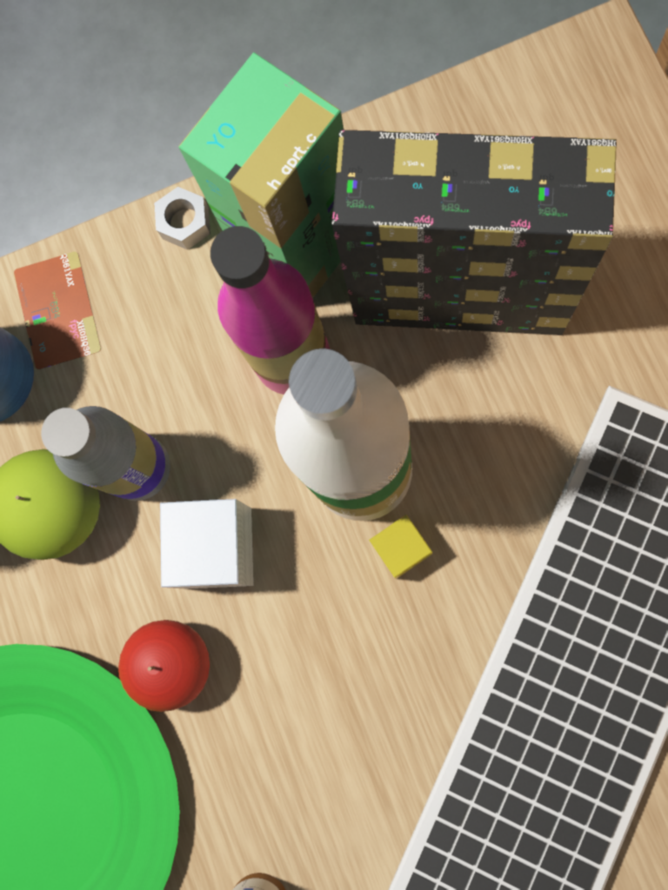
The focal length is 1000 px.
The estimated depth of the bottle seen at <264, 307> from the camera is 23.2 inches.
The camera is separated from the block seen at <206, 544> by 26.9 inches.
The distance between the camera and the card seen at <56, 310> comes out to 31.0 inches.
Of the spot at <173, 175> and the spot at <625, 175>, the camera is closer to the spot at <625, 175>.
